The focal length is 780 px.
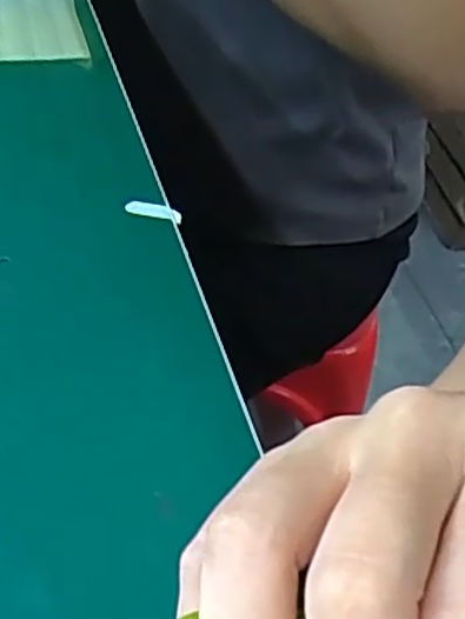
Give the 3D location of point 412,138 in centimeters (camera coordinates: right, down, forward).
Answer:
(11.2, -10.5, 52.0)

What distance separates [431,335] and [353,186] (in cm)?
82.0

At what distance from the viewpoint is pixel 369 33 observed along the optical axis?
0.379m

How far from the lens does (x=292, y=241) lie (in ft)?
1.747

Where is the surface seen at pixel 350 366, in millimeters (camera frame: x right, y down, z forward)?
(108, 55, 730)

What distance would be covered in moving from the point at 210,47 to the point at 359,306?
0.724 ft

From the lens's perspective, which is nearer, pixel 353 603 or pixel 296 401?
pixel 353 603

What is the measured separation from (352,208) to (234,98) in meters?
0.108

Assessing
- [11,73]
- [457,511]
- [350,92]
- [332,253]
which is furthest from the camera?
[332,253]

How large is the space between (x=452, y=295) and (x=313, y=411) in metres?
0.774

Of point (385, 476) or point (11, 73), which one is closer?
point (385, 476)

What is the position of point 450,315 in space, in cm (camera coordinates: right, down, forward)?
(38.5, 1.7, 143.4)

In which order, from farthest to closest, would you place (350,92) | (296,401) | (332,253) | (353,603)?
1. (296,401)
2. (332,253)
3. (350,92)
4. (353,603)

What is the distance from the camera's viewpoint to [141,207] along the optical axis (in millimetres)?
270

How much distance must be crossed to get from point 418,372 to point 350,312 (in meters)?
0.696

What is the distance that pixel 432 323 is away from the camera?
1317mm

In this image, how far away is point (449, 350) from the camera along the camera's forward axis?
1310mm

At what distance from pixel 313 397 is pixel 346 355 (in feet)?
0.162

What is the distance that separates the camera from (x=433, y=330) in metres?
1.311

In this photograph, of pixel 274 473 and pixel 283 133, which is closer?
pixel 274 473

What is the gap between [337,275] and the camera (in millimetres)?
569

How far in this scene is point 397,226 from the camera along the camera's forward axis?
1.851 ft

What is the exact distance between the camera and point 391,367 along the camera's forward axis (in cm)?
123.5
